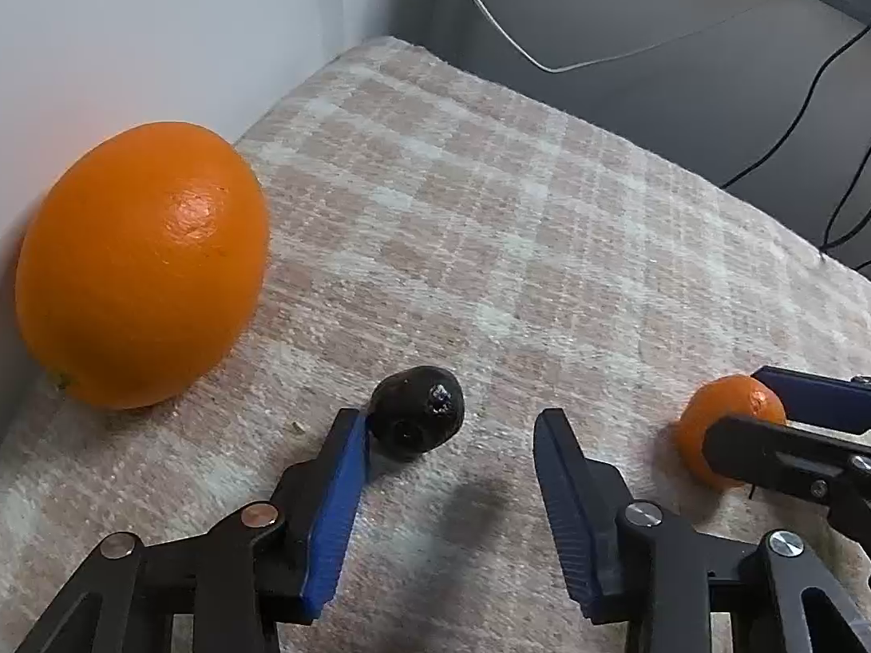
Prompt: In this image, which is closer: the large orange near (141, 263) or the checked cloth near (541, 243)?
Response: The large orange.

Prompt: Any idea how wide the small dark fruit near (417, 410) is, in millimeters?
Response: 25 mm.

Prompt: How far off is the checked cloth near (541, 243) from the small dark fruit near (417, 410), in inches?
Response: 3.8 in.

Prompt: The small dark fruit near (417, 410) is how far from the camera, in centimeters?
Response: 11.5 cm.

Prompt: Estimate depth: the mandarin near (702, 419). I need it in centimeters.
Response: 13.4 cm.

